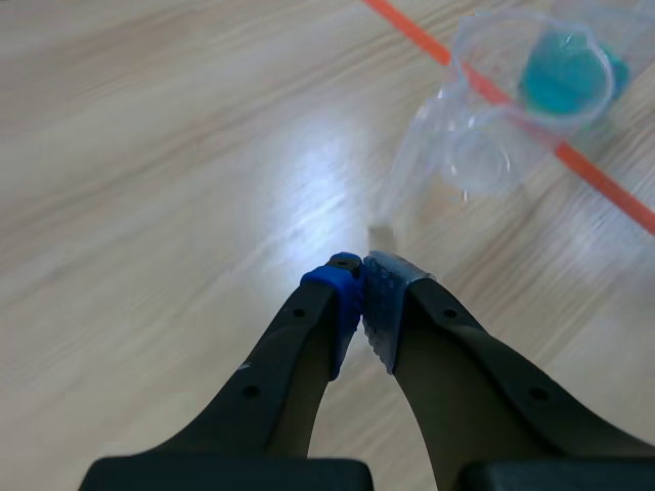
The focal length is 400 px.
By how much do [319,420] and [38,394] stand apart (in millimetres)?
143

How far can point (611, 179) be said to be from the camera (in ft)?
1.038

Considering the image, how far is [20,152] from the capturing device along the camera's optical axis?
26.4cm

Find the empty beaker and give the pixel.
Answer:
[481,153]

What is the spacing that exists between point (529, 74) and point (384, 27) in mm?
139

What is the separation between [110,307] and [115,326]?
1.2 cm

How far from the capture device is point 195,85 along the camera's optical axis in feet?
1.019

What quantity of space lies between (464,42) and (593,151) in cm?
15.5

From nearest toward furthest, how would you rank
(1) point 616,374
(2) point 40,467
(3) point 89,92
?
(2) point 40,467, (1) point 616,374, (3) point 89,92

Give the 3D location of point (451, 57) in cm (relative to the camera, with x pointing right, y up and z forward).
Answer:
(11.0, 18.0, 36.4)

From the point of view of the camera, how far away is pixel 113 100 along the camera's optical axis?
0.294 m

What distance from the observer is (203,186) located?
269 mm

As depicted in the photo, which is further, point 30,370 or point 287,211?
point 287,211

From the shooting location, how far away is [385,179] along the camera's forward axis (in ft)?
0.950

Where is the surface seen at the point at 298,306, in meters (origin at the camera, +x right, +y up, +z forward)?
(-0.007, -0.011, 0.089)

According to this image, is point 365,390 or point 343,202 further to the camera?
point 343,202

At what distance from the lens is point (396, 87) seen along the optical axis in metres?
0.337

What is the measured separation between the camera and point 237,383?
0.215ft
